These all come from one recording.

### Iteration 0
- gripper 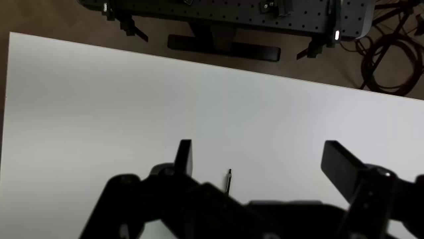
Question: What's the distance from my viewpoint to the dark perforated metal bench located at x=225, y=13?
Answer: 58.8 centimetres.

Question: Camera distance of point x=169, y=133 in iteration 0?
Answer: 63.1 centimetres.


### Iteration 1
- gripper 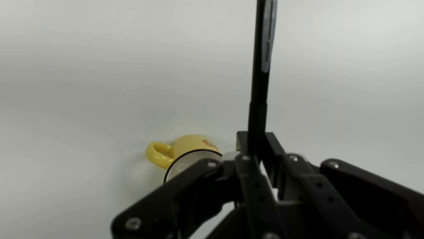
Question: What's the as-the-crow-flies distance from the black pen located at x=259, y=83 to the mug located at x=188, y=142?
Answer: 22.4 centimetres.

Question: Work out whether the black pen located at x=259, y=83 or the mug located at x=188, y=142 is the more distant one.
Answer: The mug.


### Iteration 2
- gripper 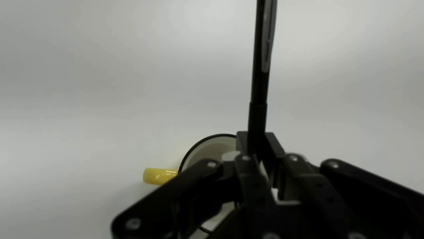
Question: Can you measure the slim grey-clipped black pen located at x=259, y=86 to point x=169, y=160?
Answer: 19.6 centimetres.

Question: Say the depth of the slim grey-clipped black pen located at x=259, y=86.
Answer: 14.1 centimetres.

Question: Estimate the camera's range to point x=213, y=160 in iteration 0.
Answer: 63.5 centimetres.

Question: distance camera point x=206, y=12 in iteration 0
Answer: 59.1 centimetres.

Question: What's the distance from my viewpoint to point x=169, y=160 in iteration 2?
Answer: 30.4 centimetres.

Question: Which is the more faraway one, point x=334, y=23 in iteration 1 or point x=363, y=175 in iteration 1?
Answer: Point x=334, y=23 in iteration 1.

